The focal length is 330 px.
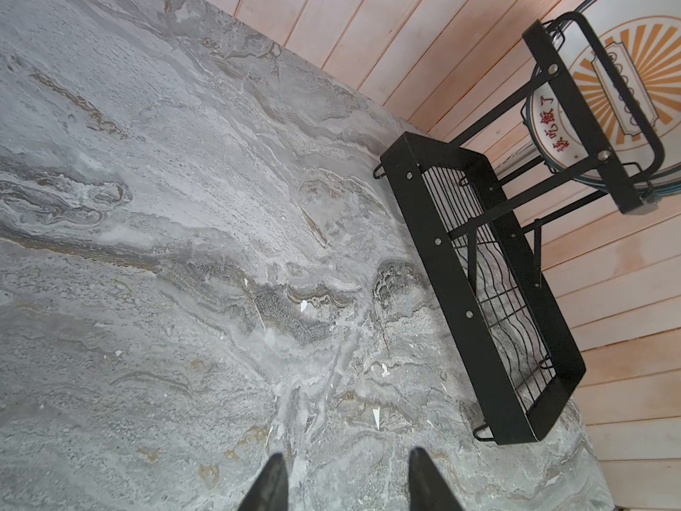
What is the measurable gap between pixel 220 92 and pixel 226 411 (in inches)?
12.50

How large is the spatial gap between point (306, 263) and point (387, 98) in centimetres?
41.4

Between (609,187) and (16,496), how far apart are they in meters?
0.484

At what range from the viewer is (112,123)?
299 mm

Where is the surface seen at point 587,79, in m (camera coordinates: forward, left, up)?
(0.333, -0.244, 0.160)

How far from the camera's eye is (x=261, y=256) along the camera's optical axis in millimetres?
332

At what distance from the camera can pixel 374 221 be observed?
1.540 ft

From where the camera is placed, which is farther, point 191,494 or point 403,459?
point 403,459

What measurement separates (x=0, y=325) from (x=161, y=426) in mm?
110

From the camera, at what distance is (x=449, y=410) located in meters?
0.406

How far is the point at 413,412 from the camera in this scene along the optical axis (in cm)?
36.8

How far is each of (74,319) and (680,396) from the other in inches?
35.32

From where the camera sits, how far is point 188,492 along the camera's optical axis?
21.9 cm

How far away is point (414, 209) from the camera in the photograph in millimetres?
459

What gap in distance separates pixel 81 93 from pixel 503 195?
0.631 metres

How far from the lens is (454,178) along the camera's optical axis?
63.2 centimetres

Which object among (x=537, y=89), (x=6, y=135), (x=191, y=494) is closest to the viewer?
(x=191, y=494)

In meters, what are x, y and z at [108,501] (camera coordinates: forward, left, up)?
(0.195, 0.139, -0.138)

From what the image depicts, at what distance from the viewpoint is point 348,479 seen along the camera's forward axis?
0.952 ft

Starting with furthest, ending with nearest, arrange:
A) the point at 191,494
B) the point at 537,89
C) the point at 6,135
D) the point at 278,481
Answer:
the point at 537,89, the point at 6,135, the point at 191,494, the point at 278,481

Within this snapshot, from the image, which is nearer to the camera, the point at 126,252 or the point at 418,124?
the point at 126,252

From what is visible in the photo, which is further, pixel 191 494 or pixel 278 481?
pixel 191 494

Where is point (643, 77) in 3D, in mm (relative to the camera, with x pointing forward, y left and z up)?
(318, -285, 155)
